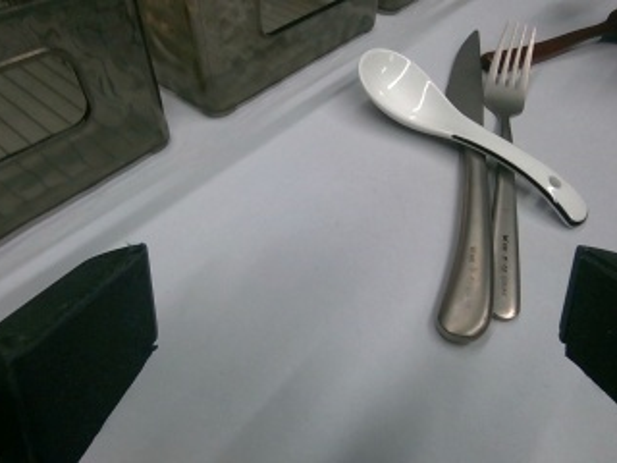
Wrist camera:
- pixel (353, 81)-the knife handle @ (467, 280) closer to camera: The knife handle @ (467, 280)
